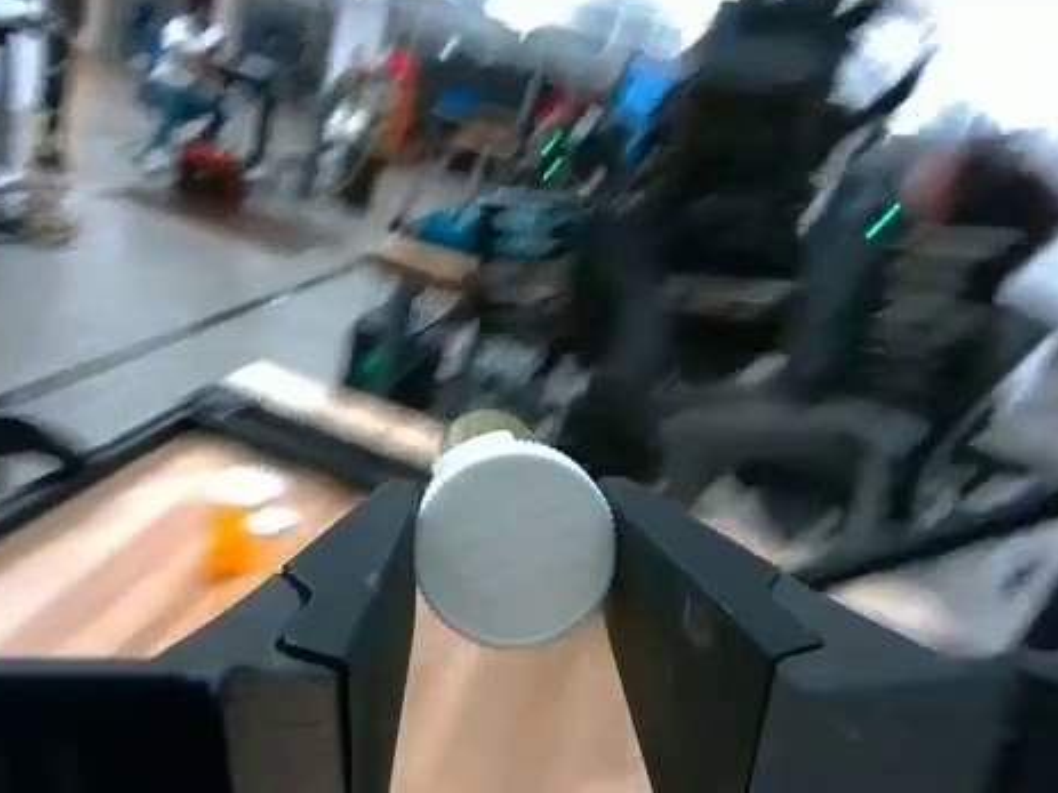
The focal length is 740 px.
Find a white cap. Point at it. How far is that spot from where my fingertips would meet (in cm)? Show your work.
Where the fingertips would meet: at (516, 516), depth ≈ 11.0 cm
White cap: at (517, 529), depth ≈ 9.9 cm
Forward = object depth - fingertip depth = 9.9 - 11.0 = -1.1 cm
Right of the fingertips ≈ -0.1 cm
Down from the fingertips ≈ 0.0 cm
Straight-line distance = √(forward² + right² + down²) = √((-1.1)² + (-0.1)² + 0.0²) = 1.1 cm
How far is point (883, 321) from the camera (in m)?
0.261
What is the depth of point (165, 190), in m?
5.289
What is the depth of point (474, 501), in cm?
9.8
